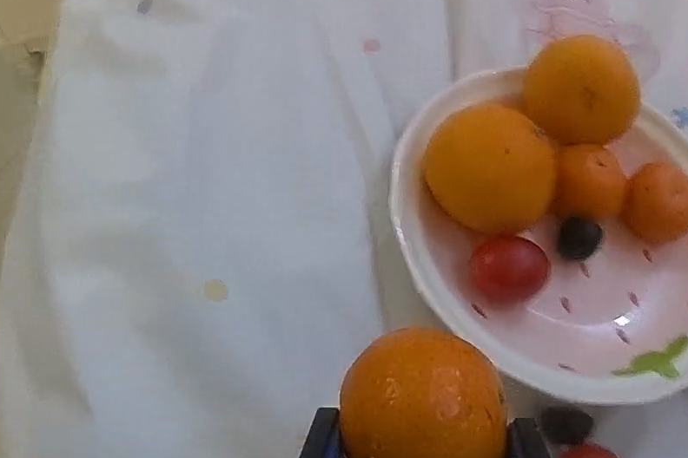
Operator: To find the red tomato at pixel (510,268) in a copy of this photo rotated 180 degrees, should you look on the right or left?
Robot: Left
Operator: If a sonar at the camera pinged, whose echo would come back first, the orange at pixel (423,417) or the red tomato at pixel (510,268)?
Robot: The orange
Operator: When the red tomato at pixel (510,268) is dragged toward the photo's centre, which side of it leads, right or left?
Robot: Left
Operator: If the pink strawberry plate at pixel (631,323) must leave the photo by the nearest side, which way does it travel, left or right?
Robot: Right
